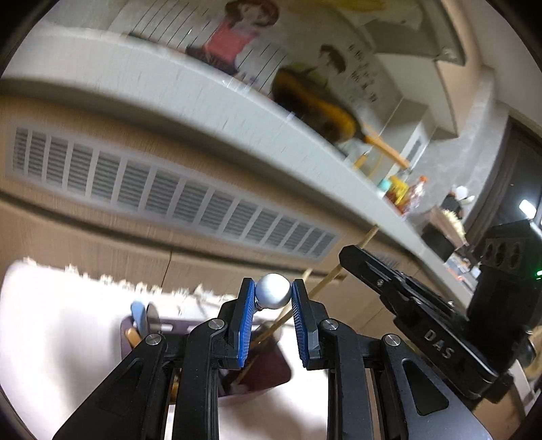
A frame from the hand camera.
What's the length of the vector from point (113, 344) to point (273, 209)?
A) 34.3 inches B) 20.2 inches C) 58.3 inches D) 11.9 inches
D
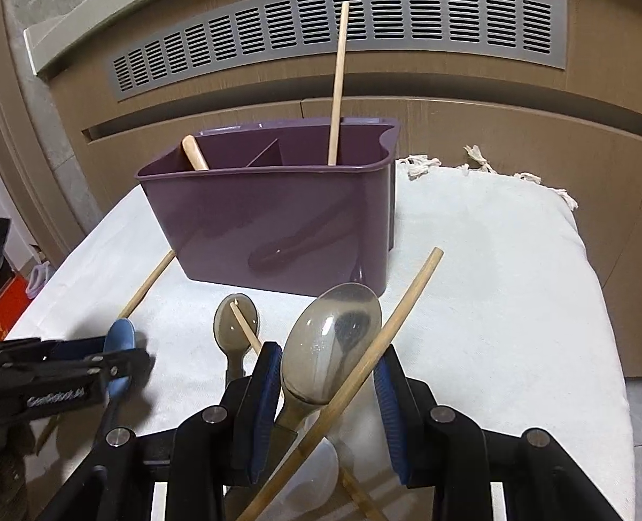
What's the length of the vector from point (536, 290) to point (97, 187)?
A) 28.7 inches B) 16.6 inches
A
